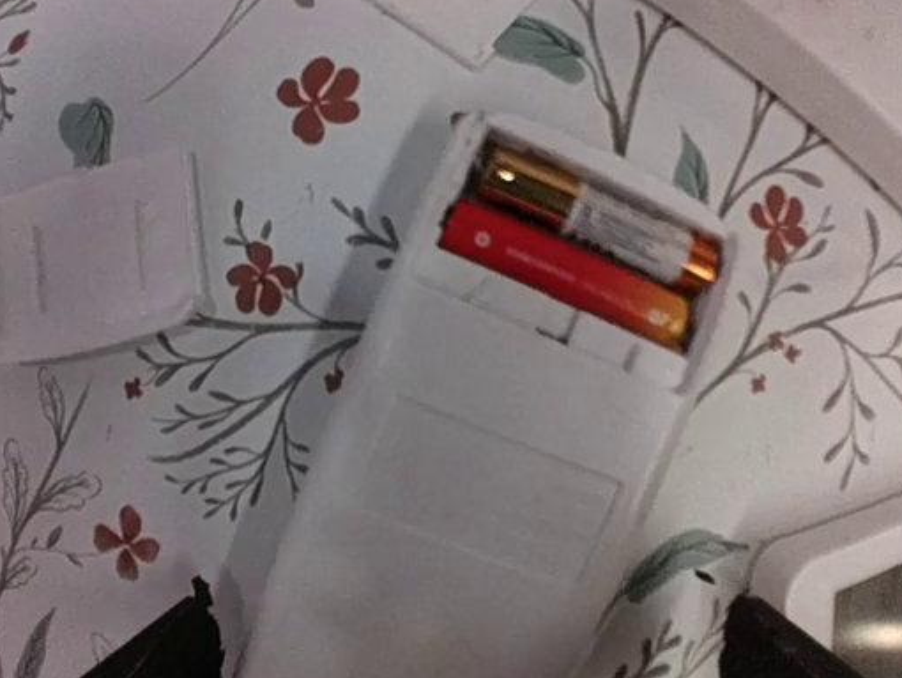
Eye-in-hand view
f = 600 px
**Is the gripper pointing at the white remote at x=439, y=517 tightly enough, meaning within 3.5 cm? Reply YES or NO.**
YES

**From where this photo was taken, how far away is the white remote at x=439, y=517?**
Its depth is about 8.8 cm.

